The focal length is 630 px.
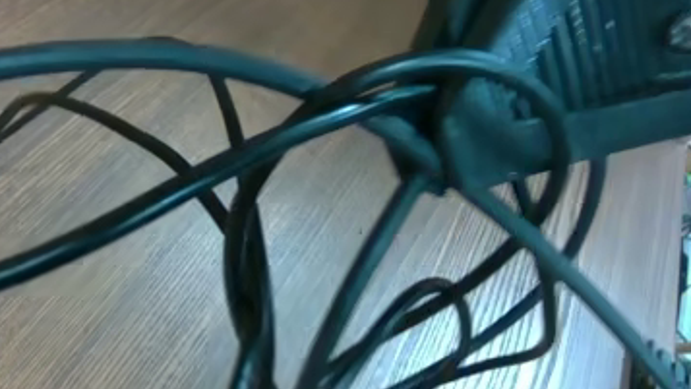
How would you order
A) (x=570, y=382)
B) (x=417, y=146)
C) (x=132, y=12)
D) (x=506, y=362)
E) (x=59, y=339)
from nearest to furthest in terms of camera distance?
(x=417, y=146) → (x=59, y=339) → (x=132, y=12) → (x=506, y=362) → (x=570, y=382)

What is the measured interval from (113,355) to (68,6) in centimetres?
24.0

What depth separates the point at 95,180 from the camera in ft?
1.205

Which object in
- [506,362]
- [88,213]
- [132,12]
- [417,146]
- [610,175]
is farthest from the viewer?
[610,175]

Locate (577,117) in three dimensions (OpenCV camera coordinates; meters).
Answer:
(0.043, -0.014, 0.126)

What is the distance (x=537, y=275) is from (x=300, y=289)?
0.823 feet

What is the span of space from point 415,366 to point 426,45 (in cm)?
36.5

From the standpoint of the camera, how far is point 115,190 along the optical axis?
37.1 centimetres

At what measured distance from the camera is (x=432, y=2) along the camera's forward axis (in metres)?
0.124

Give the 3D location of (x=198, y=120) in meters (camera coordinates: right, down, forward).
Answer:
(-0.104, -0.051, 0.435)

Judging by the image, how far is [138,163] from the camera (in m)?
0.390

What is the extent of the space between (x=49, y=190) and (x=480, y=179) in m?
0.305

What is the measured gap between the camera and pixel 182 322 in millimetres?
359

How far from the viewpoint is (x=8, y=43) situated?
0.374m

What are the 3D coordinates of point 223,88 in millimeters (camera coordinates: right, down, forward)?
(-90, -77, 457)

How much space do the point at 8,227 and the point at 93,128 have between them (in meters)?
0.088

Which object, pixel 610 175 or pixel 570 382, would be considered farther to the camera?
pixel 610 175

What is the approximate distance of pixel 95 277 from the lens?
0.339 meters

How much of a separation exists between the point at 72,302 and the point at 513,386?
13.48 inches

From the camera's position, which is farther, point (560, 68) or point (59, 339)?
point (59, 339)

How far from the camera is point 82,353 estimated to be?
0.316 metres

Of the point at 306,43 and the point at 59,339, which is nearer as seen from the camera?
the point at 59,339

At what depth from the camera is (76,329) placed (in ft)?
1.048
